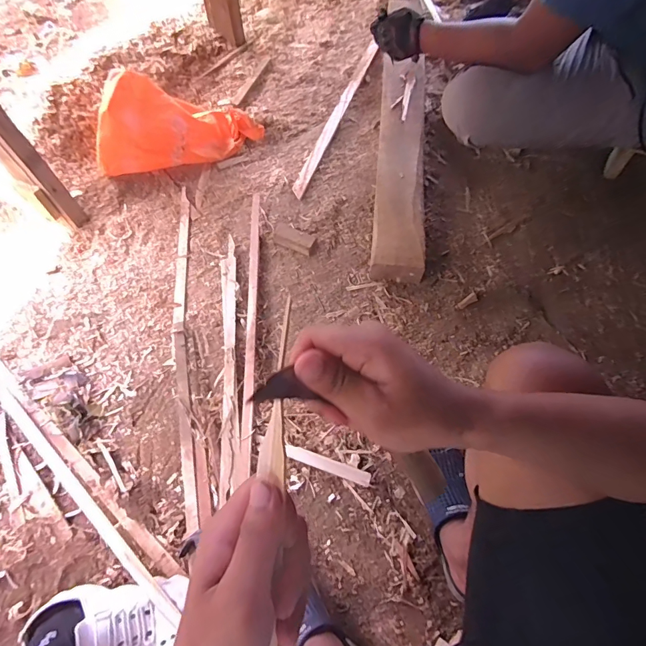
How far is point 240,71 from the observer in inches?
54.17

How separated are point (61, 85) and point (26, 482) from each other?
3.356ft

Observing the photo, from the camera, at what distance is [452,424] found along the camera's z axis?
0.232m

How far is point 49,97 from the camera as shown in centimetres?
107.6

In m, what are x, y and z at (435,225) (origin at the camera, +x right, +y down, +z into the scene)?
(0.287, -0.248, 1.013)

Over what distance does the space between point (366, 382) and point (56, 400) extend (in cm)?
82.6

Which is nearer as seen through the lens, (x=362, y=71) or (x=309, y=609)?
(x=309, y=609)

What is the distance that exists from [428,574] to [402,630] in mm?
91

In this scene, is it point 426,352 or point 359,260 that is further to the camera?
point 359,260

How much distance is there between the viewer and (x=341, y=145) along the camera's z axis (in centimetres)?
118.1

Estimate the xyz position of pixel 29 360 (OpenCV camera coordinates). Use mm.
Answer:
(-666, 84, 900)

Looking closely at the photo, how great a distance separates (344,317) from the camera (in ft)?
2.986

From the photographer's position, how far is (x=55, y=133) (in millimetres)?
1075

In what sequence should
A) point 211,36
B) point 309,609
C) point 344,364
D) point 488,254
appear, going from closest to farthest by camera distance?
point 344,364 → point 309,609 → point 488,254 → point 211,36

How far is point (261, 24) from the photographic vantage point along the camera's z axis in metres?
1.476

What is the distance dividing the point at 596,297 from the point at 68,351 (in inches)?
47.80

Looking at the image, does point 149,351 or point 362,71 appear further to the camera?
point 362,71

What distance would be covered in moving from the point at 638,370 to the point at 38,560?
122.0cm

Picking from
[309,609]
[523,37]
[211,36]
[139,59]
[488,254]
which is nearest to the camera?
[309,609]

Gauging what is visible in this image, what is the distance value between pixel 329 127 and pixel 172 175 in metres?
0.490

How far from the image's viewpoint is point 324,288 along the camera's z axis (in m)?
0.945

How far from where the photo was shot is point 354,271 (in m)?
0.966

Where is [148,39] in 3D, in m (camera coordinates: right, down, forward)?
(-0.553, -0.897, 1.258)
